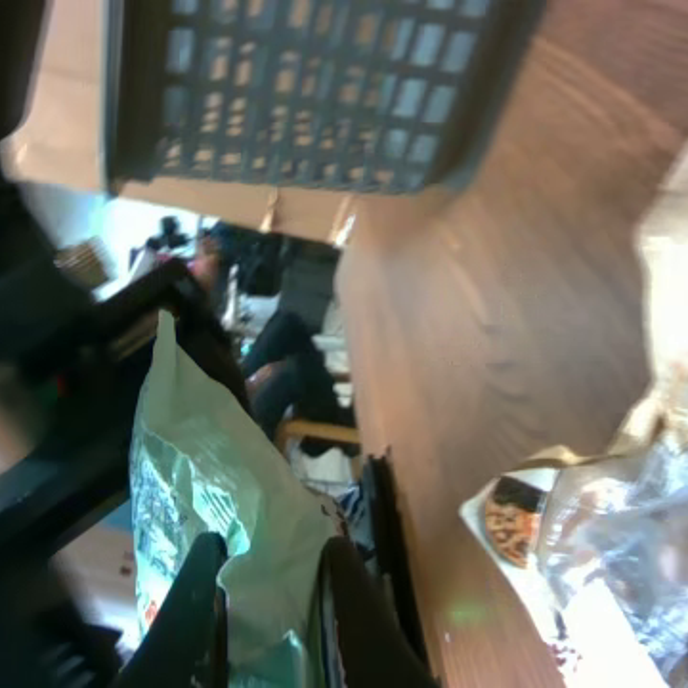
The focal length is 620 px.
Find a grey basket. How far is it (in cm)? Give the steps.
Pixel: (322, 94)
Endpoints: (107, 96), (505, 96)
Size in the image = 505 - 107 = 398 px
Actual size ≈ 28.0 cm
Depth = focal length × actual size / size in the image = 620 × 28.0 / 398 = 43.6 cm
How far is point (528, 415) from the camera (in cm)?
36.3
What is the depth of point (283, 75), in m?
0.421
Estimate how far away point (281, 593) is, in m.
0.074
